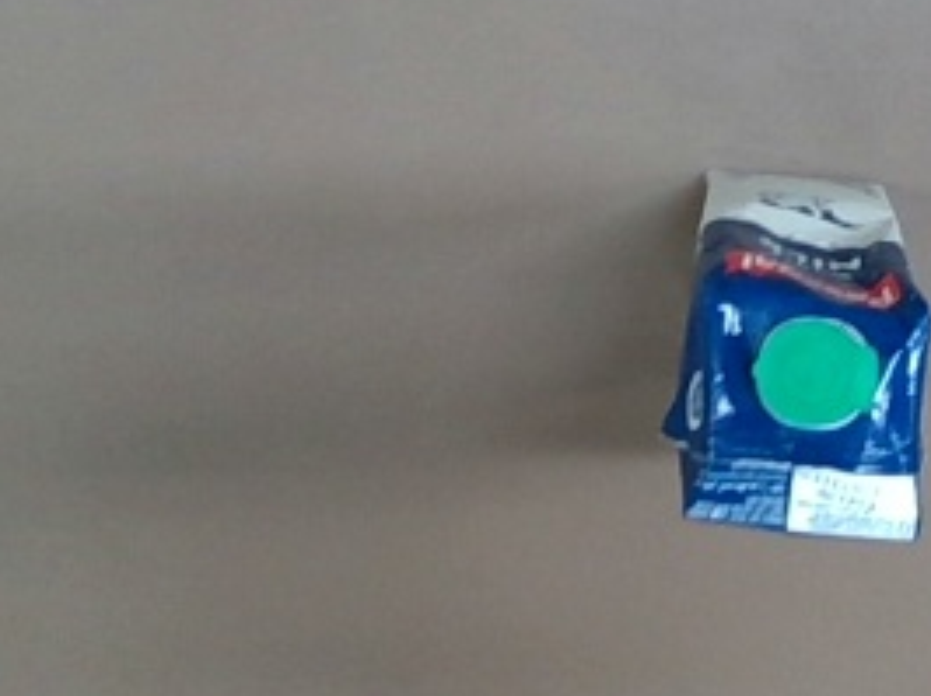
From where this photo was taken, how far away is the green cap near <813, 365> in m? -> Approximately 0.388 m.
Planning a pinch grasp on the green cap near <813, 365>: how wide is it in m? -> Approximately 0.036 m.
